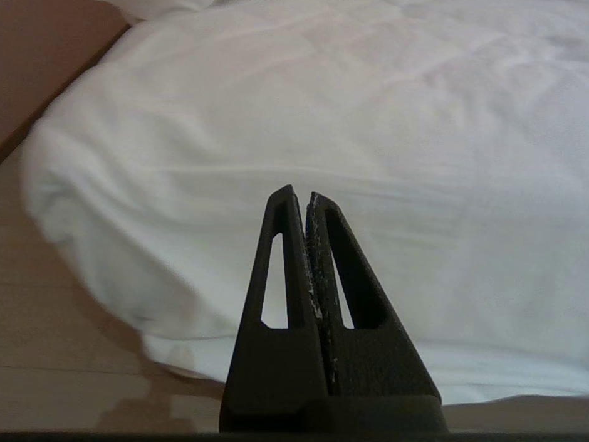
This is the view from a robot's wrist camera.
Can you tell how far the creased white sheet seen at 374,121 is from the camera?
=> 0.354 metres
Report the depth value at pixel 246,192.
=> 0.344 metres
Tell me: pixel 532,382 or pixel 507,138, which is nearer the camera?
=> pixel 507,138
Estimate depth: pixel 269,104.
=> 0.366 metres
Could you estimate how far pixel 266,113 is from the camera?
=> 0.360 metres
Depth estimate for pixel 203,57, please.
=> 0.427 metres
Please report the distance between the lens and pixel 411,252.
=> 0.359 metres
